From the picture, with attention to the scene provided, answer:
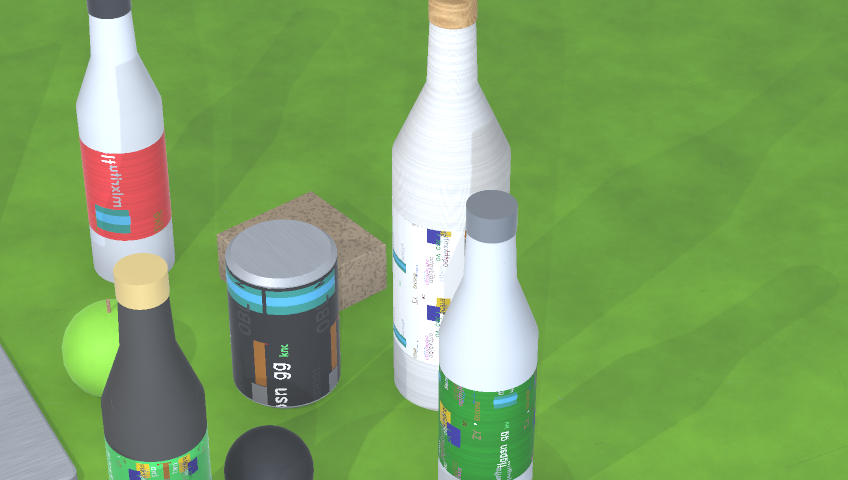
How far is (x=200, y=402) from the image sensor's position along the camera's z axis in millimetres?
1210

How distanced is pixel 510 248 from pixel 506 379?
0.085 meters

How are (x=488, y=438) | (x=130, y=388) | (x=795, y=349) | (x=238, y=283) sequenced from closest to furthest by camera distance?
(x=130, y=388) < (x=488, y=438) < (x=238, y=283) < (x=795, y=349)

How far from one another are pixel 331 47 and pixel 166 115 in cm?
17.0

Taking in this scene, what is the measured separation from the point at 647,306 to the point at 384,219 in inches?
8.63

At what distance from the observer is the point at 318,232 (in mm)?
1397

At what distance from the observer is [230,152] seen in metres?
1.673

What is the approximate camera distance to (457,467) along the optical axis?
1300 mm

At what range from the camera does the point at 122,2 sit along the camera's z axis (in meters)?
1.416

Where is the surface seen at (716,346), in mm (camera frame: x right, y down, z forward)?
(205, 75, 1475)

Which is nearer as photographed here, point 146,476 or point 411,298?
point 146,476

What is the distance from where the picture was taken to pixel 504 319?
1.237 m

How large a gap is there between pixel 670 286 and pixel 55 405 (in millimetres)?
450

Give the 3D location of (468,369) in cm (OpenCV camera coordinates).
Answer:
(2.6, 7.7, 125.0)

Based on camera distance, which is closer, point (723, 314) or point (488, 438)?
point (488, 438)

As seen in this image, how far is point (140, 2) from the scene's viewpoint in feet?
6.129

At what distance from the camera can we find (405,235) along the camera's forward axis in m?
1.348
